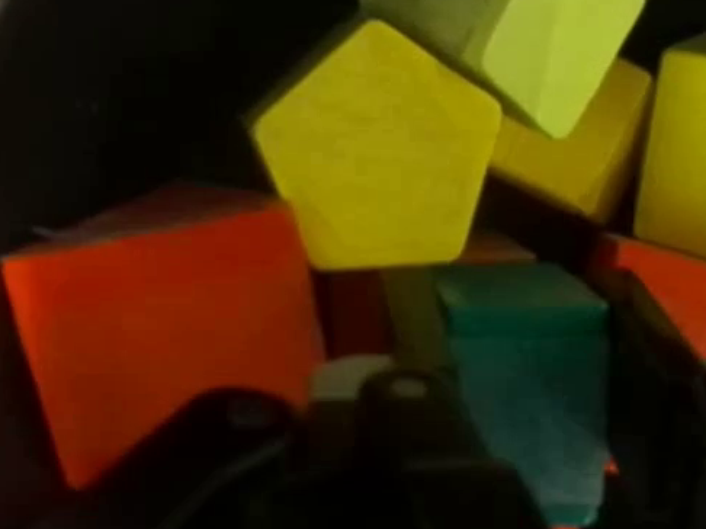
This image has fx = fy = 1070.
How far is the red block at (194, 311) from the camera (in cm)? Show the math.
True size ≈ 4.5 cm
Endpoints: (32, 372), (308, 269)
Apparent size = √((308 − 32)² + (372 − 269)²) = 295 px
Depth = focal length × true size / apparent size = 1070 × 4.5 / 295 = 16.3 cm
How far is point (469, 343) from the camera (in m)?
0.151
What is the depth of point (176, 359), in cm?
16.4
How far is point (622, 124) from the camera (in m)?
0.189
